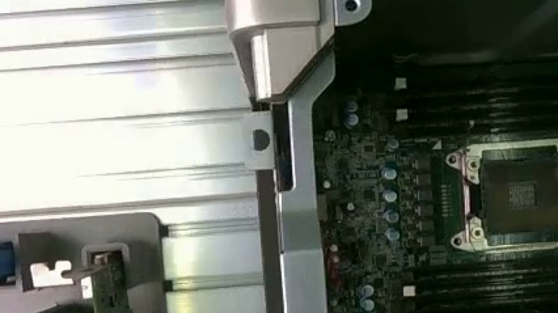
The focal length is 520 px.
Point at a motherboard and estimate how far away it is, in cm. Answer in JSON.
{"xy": [519, 212], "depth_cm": 35.1}
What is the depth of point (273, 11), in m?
0.200
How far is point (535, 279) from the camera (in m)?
0.352
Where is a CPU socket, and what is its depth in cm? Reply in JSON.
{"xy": [521, 186], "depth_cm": 35.0}
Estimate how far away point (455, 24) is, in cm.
26.4
